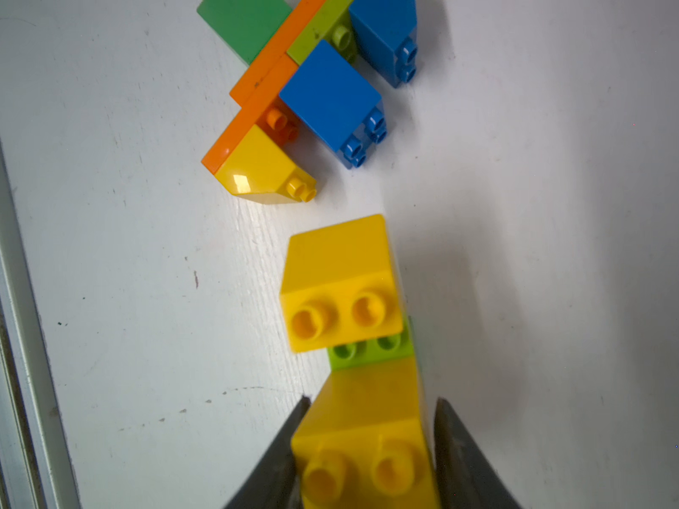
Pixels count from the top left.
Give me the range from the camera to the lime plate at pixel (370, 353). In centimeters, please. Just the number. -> 9.3
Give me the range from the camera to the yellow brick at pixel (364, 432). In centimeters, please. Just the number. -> 6.8
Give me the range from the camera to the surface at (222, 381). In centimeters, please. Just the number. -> 18.4
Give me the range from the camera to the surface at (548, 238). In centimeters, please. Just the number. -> 14.2
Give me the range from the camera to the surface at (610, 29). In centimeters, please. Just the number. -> 13.3
